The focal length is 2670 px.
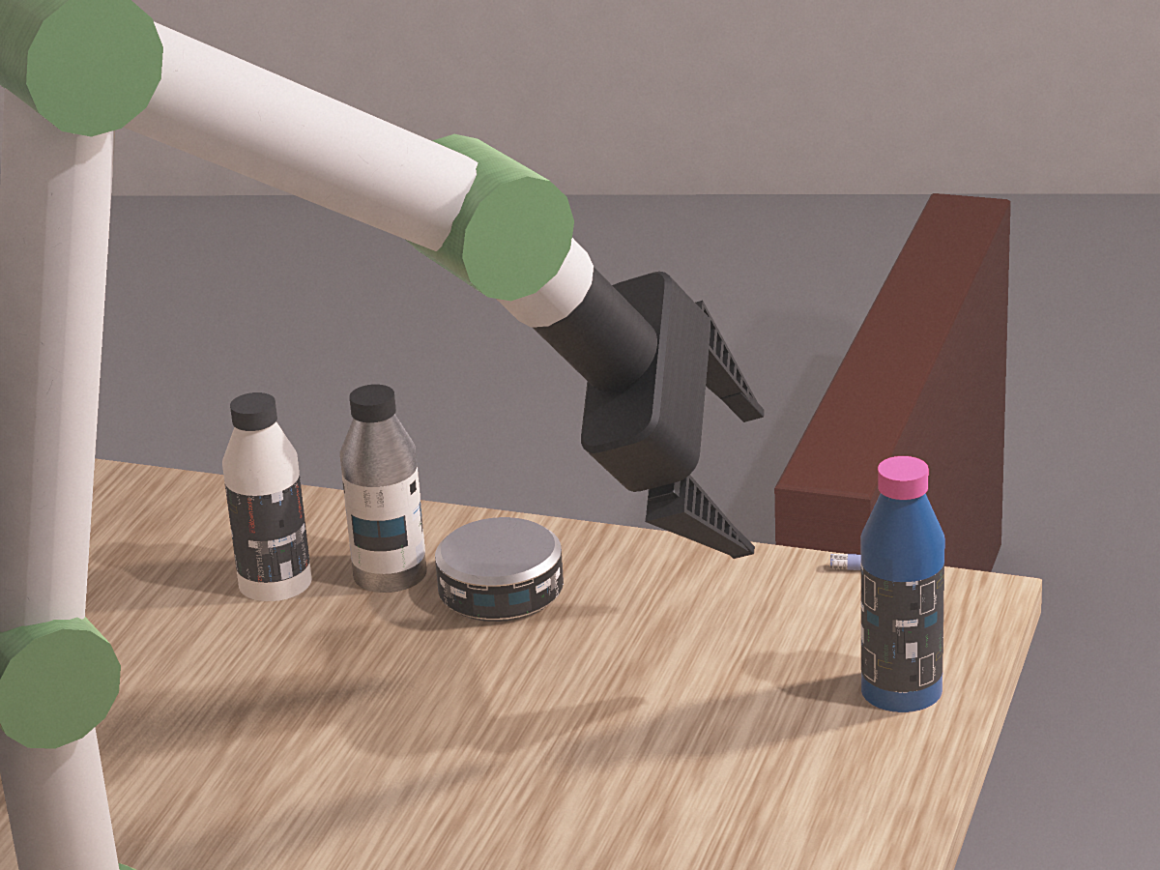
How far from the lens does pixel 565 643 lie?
1.748 meters

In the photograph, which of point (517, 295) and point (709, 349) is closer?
point (517, 295)

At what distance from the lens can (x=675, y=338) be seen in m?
1.539

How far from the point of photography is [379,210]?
1.377m

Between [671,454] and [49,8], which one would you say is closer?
[49,8]

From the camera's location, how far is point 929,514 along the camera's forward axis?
1.610m

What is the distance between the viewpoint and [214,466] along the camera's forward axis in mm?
3910

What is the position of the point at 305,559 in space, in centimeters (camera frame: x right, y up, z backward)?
(-18.6, -8.4, -181.7)

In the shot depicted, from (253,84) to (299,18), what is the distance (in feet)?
10.991

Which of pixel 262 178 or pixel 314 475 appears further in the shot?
pixel 314 475

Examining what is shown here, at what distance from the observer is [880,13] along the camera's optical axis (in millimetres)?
4481

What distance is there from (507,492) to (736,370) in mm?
2174

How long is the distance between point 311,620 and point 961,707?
1.438 ft

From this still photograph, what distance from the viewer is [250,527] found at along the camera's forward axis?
1.786 m

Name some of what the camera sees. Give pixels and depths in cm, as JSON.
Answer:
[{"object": "can", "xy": [499, 568], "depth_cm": 176.7}]

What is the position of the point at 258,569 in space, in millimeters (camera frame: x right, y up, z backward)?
(-217, -91, -1801)

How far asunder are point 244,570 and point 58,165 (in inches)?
22.87

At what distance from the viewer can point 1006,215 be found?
10.946 ft
